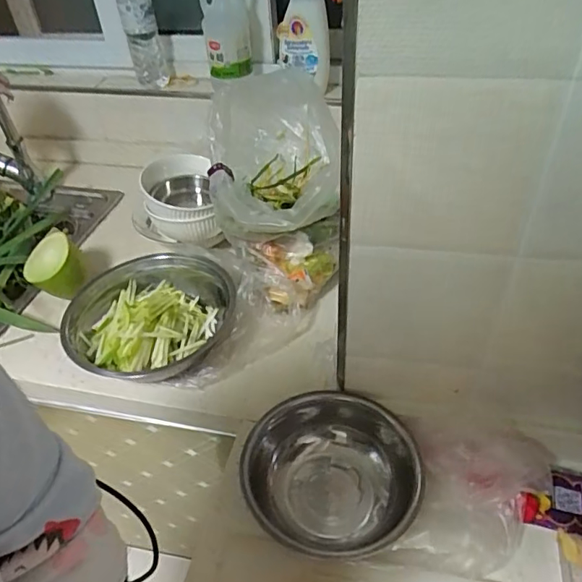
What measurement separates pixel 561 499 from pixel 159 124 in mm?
1001

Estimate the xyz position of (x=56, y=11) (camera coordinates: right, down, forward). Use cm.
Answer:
(-50.0, -59.3, 110.8)

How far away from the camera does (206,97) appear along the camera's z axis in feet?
3.368

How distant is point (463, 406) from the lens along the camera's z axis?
0.591 metres

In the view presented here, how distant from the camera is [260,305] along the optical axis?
772 millimetres

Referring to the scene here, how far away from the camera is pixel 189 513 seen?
998 mm

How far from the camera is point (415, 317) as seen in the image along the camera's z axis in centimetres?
52.1

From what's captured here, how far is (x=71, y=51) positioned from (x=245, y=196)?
0.730m

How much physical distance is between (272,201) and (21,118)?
828 mm

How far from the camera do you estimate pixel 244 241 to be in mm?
772

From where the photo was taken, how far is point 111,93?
114.6 cm

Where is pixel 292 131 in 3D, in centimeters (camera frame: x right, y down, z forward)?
(0.2, -23.5, 76.7)

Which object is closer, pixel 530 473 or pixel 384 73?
pixel 384 73

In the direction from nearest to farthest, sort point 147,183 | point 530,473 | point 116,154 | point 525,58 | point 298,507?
point 525,58 < point 530,473 < point 298,507 < point 147,183 < point 116,154

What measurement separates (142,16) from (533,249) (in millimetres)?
901

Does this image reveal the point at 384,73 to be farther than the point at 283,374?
No

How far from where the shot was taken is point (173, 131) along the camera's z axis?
3.657 ft

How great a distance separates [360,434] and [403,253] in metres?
0.228

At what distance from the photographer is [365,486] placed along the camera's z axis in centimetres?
57.7

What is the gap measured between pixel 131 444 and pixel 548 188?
2.338 feet

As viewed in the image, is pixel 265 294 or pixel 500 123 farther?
pixel 265 294

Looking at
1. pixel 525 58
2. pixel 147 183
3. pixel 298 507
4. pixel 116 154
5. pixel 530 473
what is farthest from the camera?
pixel 116 154

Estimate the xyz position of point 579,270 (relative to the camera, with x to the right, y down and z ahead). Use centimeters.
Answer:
(25.3, -1.8, 45.4)
